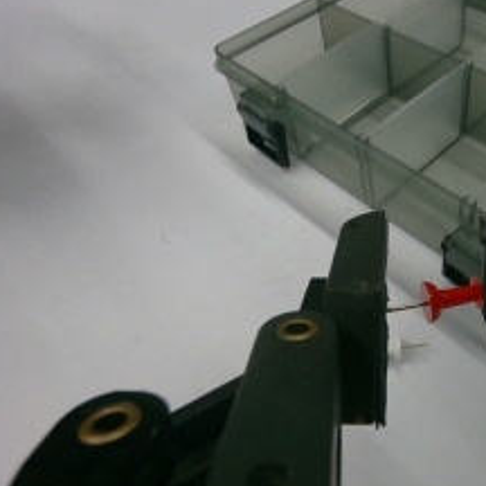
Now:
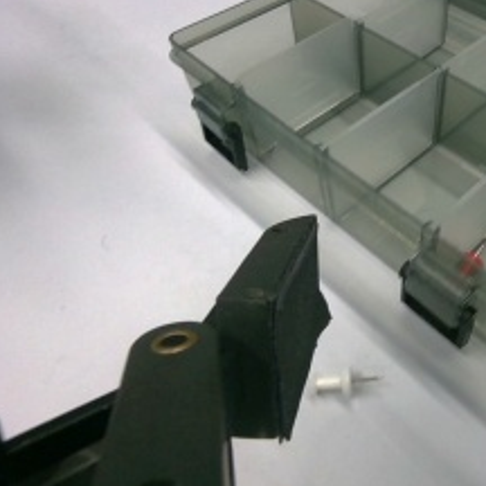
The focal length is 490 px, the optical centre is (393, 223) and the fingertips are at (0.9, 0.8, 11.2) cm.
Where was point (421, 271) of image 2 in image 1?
[462, 242]
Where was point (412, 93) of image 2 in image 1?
[440, 86]
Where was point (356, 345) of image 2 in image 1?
[403, 315]
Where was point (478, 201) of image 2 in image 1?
out of view
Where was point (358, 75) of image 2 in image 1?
[386, 75]
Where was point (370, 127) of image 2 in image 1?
[404, 118]
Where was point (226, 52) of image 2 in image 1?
[265, 60]
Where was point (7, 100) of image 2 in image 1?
[64, 116]
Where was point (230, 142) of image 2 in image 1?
[274, 141]
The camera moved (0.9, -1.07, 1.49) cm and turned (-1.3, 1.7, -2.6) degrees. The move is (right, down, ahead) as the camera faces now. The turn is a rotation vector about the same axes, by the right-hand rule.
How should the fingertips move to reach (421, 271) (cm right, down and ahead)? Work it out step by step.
Match in image 1: (462, 242)
Lens distortion: small
With the camera's turn undone = (462, 242) rotated by (1.3, -1.7, 2.6) degrees = (447, 234)
Shift in y = 234 - 271 = -37 px
Pixels from centre = 234 - 223 = 11 px
Depth = (focal length * move down - pixels from centre * move ahead) / shift = (490 * (-1.07) - 11 * 1.49) / (-37) = (-524.3 - 16.39) / (-37) = -540.69 / (-37) = 14.6 cm
Right of the camera = (x - centre x) * depth / focal length = (421 - 393) * 14.6 / 490 = 0.8 cm
Down from the camera = (y - centre y) * depth / focal length = (271 - 223) * 14.6 / 490 = 1.4 cm
From the fingertips = (right, down, depth) - fingertips = (0.8, 1.4, 14.6) - (0.9, 0.8, 11.2) = (-0.1, 0.6, 3.4) cm
Would closing now pinch that exact spot? no
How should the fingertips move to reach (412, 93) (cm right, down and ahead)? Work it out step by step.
Match in image 1: (440, 86)
Lens distortion: small
With the camera's turn undone = (440, 86) rotated by (1.3, -1.7, 2.6) degrees = (432, 76)
Shift in x = 432 - 412 = 20 px
Pixels from centre = 432 - 393 = 39 px
Depth = (focal length * move right - pixels from centre * move ahead) / shift = (490 * 0.9 - 39 * 1.49) / 20 = (441 - 58.11) / 20 = 382.89 / 20 = 19.1 cm
Right of the camera = (x - centre x) * depth / focal length = (412 - 393) * 19.1 / 490 = 0.7 cm
Down from the camera = (y - centre y) * depth / focal length = (93 - 223) * 19.1 / 490 = -5.1 cm
From the fingertips = (right, down, depth) - fingertips = (0.7, -5.1, 19.1) - (0.9, 0.8, 11.2) = (-0.2, -5.9, 7.9) cm
Would closing now pinch that exact spot? no
